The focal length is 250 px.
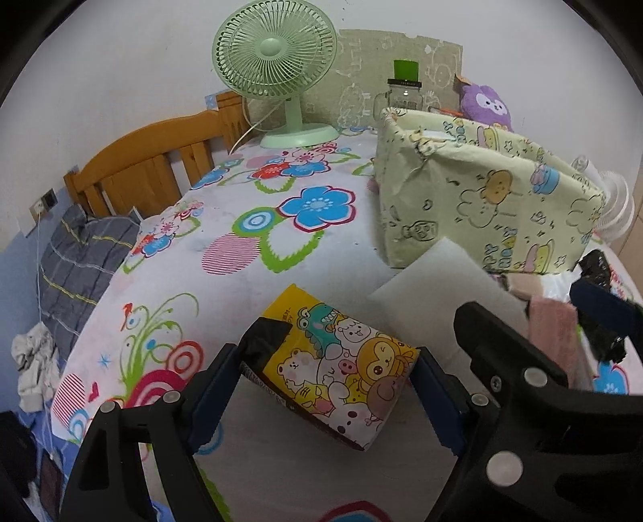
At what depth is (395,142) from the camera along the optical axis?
12.5cm

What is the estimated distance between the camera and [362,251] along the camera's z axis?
199mm

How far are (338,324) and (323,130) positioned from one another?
474 millimetres

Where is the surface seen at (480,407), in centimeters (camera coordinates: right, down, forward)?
(5.1, 4.1, 6.1)

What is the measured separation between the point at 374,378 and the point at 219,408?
63mm

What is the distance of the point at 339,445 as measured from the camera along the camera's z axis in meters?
0.10

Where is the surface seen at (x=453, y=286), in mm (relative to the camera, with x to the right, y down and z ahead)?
(73, 4, 125)

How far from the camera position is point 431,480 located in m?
0.08

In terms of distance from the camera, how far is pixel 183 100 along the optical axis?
0.47m

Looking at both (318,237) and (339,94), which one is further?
(339,94)

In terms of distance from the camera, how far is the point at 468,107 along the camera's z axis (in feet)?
1.31

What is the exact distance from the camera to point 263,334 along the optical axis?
0.11 metres

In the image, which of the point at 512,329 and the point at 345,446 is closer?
the point at 512,329

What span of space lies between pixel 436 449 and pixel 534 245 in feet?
0.52

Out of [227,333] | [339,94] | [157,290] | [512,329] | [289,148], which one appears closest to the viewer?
[512,329]

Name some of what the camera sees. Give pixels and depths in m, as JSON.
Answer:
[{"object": "bin", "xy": [482, 204], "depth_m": 0.125}, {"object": "yellow cartoon-print tissue pack", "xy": [342, 369], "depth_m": 0.096}, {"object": "green fan", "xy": [277, 72], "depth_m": 0.297}, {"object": "wooden headboard", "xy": [152, 160], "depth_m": 0.582}]

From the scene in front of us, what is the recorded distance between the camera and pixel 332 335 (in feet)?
0.34

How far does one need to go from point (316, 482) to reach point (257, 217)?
0.24 meters
